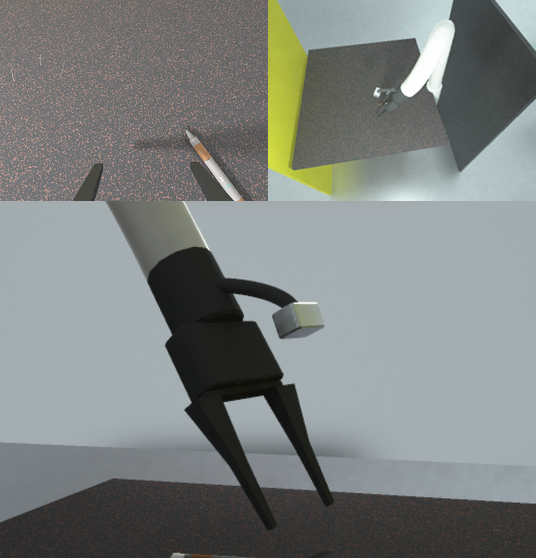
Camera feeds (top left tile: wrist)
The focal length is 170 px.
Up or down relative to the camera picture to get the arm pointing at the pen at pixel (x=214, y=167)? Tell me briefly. Down.
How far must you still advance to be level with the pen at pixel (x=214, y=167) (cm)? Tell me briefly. Estimated 1.3 cm.
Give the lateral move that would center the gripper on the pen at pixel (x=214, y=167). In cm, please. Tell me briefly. Should be 6.5 cm right.
